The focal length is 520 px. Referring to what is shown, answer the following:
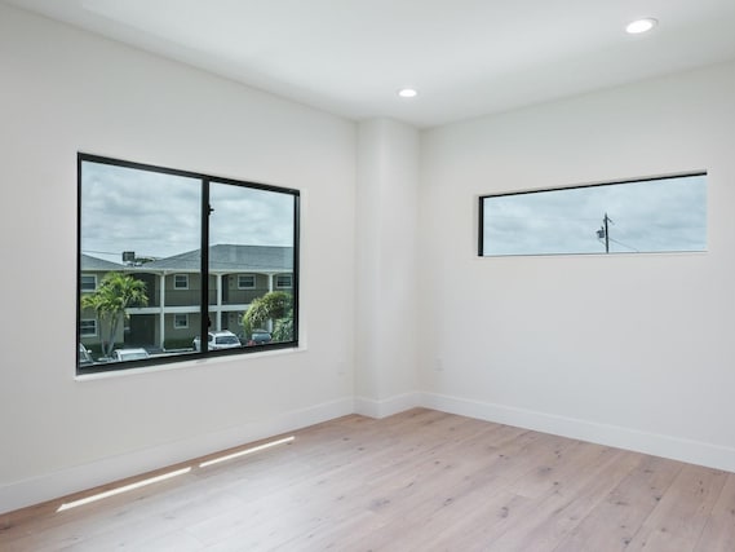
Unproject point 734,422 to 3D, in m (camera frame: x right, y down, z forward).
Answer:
(2.38, 0.95, 3.35)

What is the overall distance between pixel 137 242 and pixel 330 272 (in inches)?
65.3

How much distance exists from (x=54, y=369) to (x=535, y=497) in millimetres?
2808

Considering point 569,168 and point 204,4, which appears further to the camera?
point 569,168

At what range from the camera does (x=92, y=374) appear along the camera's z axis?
10.3 feet

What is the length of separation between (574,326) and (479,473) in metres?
1.45

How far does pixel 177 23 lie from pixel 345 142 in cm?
196

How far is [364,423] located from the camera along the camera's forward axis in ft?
14.5

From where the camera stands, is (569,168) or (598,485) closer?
(598,485)

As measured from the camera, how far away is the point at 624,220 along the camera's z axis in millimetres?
3936

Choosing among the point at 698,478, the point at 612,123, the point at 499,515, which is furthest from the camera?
the point at 612,123

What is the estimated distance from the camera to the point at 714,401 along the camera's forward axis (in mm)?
3425

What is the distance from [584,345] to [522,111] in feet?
6.53

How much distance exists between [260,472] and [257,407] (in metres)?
0.74

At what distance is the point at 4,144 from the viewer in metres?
2.77

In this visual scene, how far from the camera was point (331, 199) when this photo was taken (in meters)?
4.60

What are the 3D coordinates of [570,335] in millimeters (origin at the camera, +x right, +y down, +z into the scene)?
(1592, 466, 4076)

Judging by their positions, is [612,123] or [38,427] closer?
[38,427]

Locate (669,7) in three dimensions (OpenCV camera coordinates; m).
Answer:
(1.59, -1.41, 2.72)

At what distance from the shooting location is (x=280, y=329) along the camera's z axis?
4.34 m

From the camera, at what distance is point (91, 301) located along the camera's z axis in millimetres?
3214

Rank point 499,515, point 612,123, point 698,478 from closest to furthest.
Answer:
point 499,515 < point 698,478 < point 612,123

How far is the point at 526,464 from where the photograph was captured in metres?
3.47
